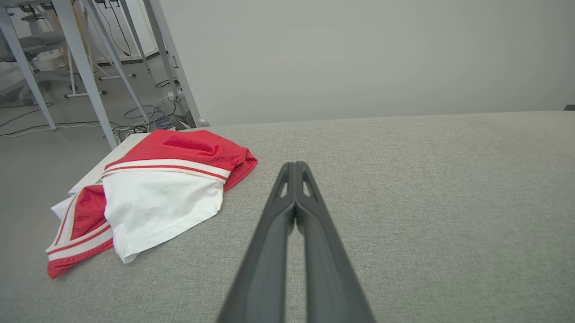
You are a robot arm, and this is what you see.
Of pixel (422, 248) and the garment seen at (157, 192), which lies nearer to the camera?
a. pixel (422, 248) b. the garment seen at (157, 192)
a.
Need to know how much deeper pixel (478, 108) is than pixel (63, 268).
a. 19 centimeters b. 40 centimeters
b.
Say which is more distant from the camera: pixel (299, 41) or pixel (467, 259).
a. pixel (299, 41) b. pixel (467, 259)
a.
Pixel (295, 45): less than 100 centimeters from camera?
a. No b. Yes
b.
Quick one: depth of pixel (384, 250)?
a. 22 centimeters b. 15 centimeters
a.
